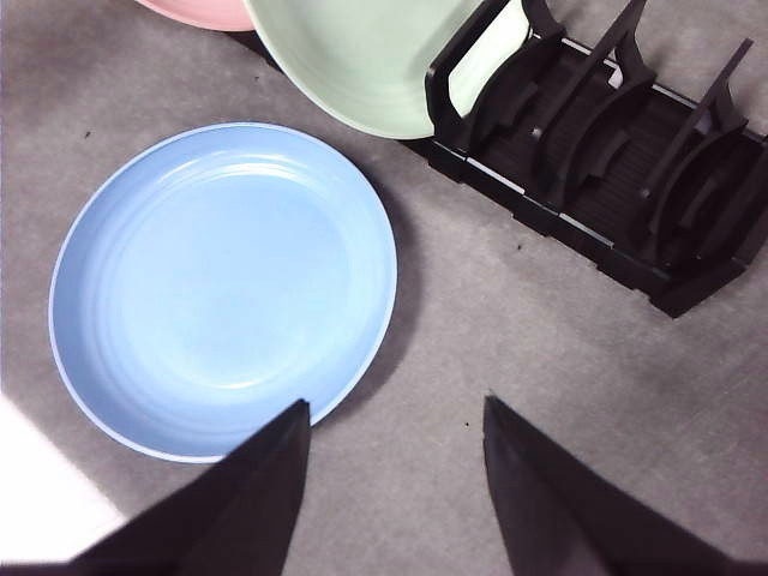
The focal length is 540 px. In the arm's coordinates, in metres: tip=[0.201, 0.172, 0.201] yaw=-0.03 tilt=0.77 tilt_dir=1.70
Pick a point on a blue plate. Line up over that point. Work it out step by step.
Blue plate: at (222, 281)
Going straight down, the gripper lands at: (442, 467)
Gap right in the image ≈ -0.128 m
Gap up in the image ≈ 0.105 m
Image right, in the arm's axes = (cos(yaw), sin(yaw)) = (cos(-0.03), sin(-0.03)) = (1.000, -0.030)
Image up, in the arm's axes = (-sin(yaw), cos(yaw)) = (0.030, 1.000)
Move = gap right × image right + gap up × image up = -0.128 × (1.000, -0.030) + 0.105 × (0.030, 1.000) = (-0.125, 0.109) m
Goal = tip + move = (0.201, 0.172) + (-0.125, 0.109) = (0.076, 0.281) m
Length of the move = √((-0.125)² + 0.109²) = 0.166 m
Lined up before moving (within 0.02 m)? 0.166 ≥ 0.02, so no
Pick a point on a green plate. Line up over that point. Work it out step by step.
Green plate: at (371, 60)
Going straight down, the gripper lands at: (442, 467)
Gap right in the image ≈ -0.032 m
Gap up in the image ≈ 0.216 m
Image right, in the arm's axes = (cos(yaw), sin(yaw)) = (cos(-0.03), sin(-0.03)) = (1.000, -0.030)
Image up, in the arm's axes = (-sin(yaw), cos(yaw)) = (0.030, 1.000)
Move = gap right × image right + gap up × image up = -0.032 × (1.000, -0.030) + 0.216 × (0.030, 1.000) = (-0.026, 0.217) m
Goal = tip + move = (0.201, 0.172) + (-0.026, 0.217) = (0.175, 0.389) m
Length of the move = √((-0.026)² + 0.217²) = 0.219 m
Lined up before moving (within 0.02 m)? 0.219 ≥ 0.02, so no
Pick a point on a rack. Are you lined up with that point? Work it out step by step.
Rack: at (624, 180)
Going straight down, the gripper lands at: (442, 467)
Gap right in the image ≈ 0.110 m
Gap up in the image ≈ 0.159 m
Image right, in the arm's axes = (cos(yaw), sin(yaw)) = (cos(-0.03), sin(-0.03)) = (1.000, -0.030)
Image up, in the arm's axes = (-sin(yaw), cos(yaw)) = (0.030, 1.000)
Move = gap right × image right + gap up × image up = 0.110 × (1.000, -0.030) + 0.159 × (0.030, 1.000) = (0.115, 0.156) m
Goal = tip + move = (0.201, 0.172) + (0.115, 0.156) = (0.316, 0.328) m
Length of the move = √(0.115² + 0.156²) = 0.194 m
Lined up (within 0.02 m)? 0.194 ≥ 0.02, so no
